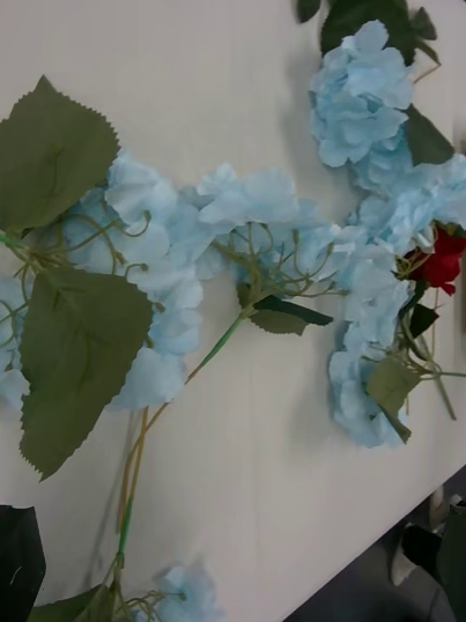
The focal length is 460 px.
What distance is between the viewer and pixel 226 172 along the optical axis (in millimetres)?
298

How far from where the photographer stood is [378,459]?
0.566 meters

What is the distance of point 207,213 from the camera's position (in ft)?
0.931

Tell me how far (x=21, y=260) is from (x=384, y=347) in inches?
13.71

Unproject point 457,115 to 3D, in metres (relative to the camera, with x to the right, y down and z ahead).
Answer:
(0.334, -0.293, 0.652)

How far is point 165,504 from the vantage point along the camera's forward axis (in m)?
0.359

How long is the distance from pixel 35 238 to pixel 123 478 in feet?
0.587

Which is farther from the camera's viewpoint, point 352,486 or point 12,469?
point 352,486

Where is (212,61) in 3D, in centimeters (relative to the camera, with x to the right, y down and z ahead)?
(-1.7, -20.1, 35.6)

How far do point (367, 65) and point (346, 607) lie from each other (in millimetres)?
2101

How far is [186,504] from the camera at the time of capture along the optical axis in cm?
37.3

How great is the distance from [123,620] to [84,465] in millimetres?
114

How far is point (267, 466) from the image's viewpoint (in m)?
0.432

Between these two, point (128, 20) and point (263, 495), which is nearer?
point (128, 20)

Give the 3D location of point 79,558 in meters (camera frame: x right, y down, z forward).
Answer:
(-0.104, 0.169, 0.315)

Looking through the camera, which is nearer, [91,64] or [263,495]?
[91,64]

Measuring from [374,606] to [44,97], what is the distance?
7.838 ft

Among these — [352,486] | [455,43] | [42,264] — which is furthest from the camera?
[455,43]

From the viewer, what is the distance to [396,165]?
0.436 metres

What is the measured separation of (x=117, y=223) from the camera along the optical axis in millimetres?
286

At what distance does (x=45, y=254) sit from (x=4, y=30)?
133 mm

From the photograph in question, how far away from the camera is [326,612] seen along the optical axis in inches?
70.66

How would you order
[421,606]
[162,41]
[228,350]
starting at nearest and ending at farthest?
[162,41]
[228,350]
[421,606]
